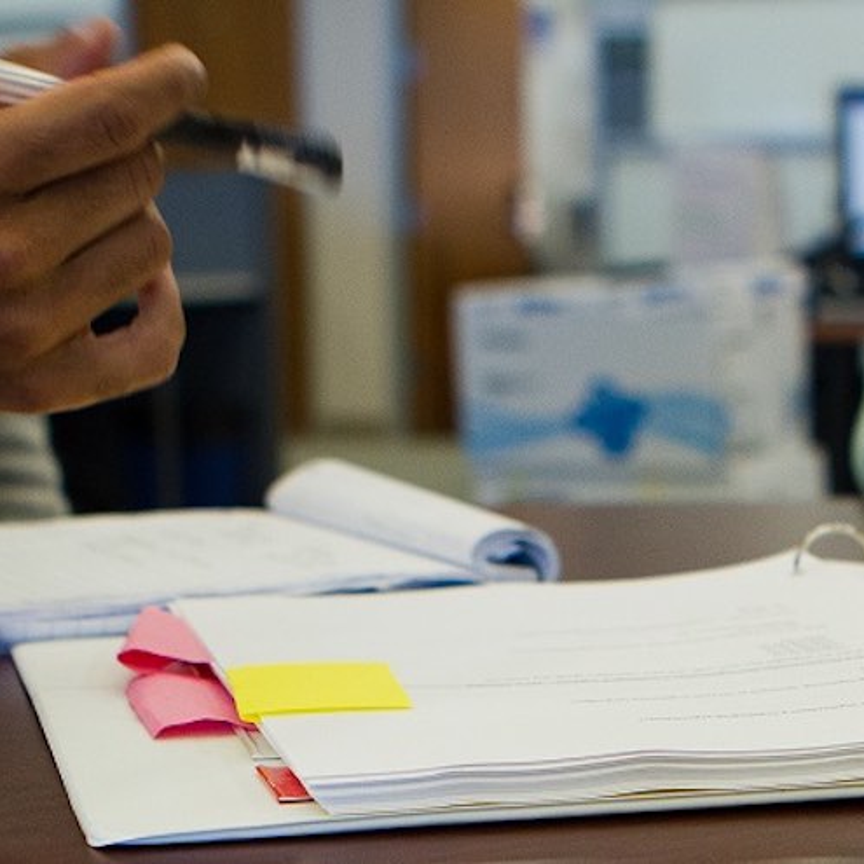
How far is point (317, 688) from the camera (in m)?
0.541
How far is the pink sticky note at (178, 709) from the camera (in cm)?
55.0
